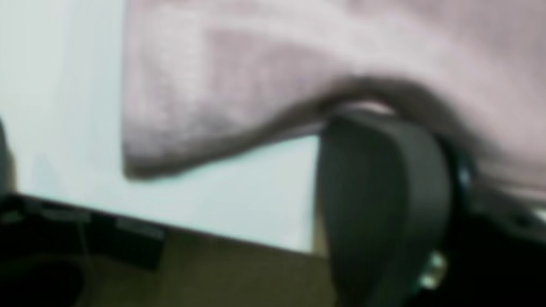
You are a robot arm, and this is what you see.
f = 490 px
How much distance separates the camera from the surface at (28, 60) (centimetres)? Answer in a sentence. It's 11.7 cm away.
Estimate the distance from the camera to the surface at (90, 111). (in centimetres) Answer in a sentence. It's roughly 12.0 cm from the lens.
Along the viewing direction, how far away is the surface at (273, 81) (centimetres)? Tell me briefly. Close to 11.7 cm.
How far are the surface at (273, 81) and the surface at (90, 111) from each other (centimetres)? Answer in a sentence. I'd say 4.7 cm.
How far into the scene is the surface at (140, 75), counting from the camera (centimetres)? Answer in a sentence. It's about 11.8 cm away.
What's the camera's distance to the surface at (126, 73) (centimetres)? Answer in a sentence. Its depth is about 11.9 cm.
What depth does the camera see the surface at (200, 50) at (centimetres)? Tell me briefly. Somewhere near 11.7 cm.
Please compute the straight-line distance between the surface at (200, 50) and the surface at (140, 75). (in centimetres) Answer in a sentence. It's about 1.6 cm.
